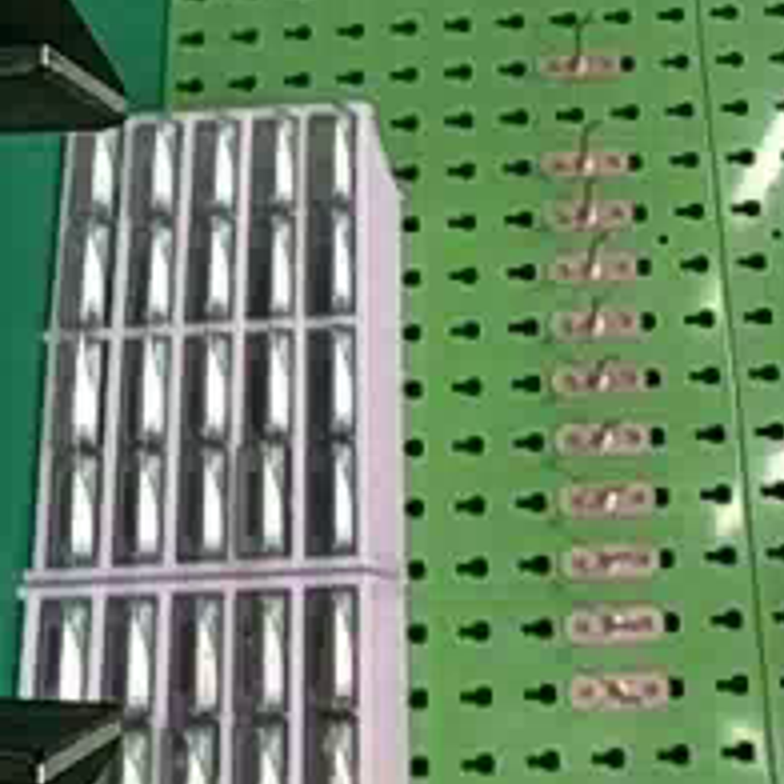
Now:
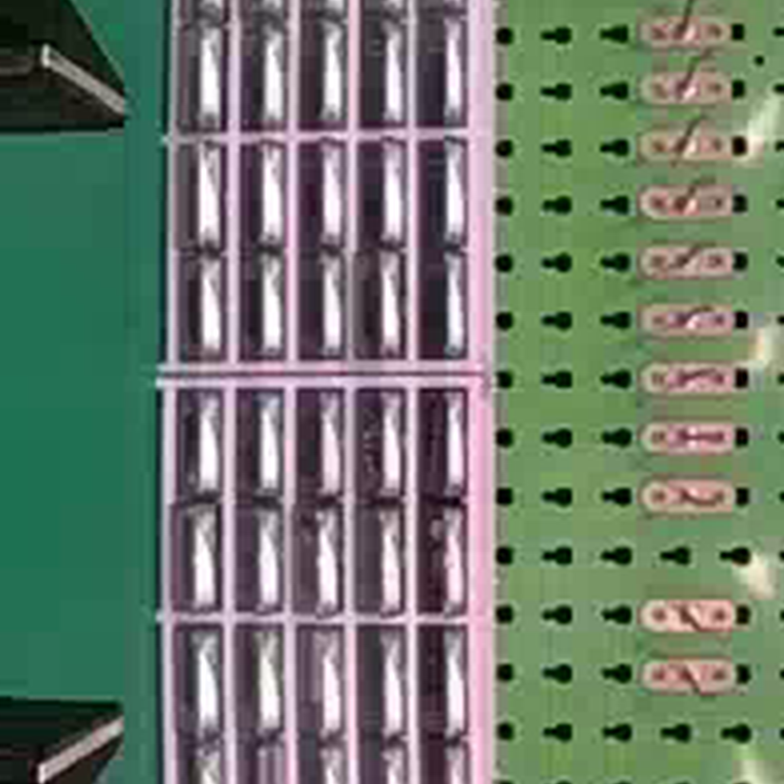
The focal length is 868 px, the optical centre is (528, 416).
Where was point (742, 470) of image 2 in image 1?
[674, 658]
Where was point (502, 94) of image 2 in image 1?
[408, 280]
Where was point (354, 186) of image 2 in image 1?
[239, 377]
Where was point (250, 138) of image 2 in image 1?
[133, 332]
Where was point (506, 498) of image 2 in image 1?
[420, 700]
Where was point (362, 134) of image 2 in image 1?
[248, 324]
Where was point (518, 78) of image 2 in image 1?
[424, 264]
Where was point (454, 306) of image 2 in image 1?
[341, 498]
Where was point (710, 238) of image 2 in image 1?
[625, 413]
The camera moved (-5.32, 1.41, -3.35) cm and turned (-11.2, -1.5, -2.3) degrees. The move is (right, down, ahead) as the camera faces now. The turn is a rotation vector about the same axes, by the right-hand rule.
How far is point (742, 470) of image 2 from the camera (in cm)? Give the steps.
Match in image 1: (674, 658)
Lens distortion: small
With the camera's turn undone = (674, 658) rotated by (11.2, 1.5, 2.3) degrees = (686, 489)
Disparity in x = 686 - 742 = -56 px
Pixels from centre = 686 - 528 = 158 px
Depth = (focal length * move right - pixels from centre * move ahead) / disparity = (868 * (-5.32) - 158 * (-3.35)) / (-56) = (-4617.76 - (-529.3)) / (-56) = -4088.46 / (-56) = 73.0 cm
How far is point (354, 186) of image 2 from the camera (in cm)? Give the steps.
Match in image 1: (239, 377)
Lens distortion: small
With the camera's turn undone = (239, 377) rotated by (11.2, 1.5, 2.3) degrees = (261, 193)
Disparity in x = 261 - 354 = -93 px
Pixels from centre = 261 - 528 = -267 px
Depth = (focal length * move right - pixels from centre * move ahead) / disparity = (868 * (-5.32) - (-267) * (-3.35)) / (-93) = (-4617.76 - 894.45) / (-93) = -5512.21 / (-93) = 59.3 cm
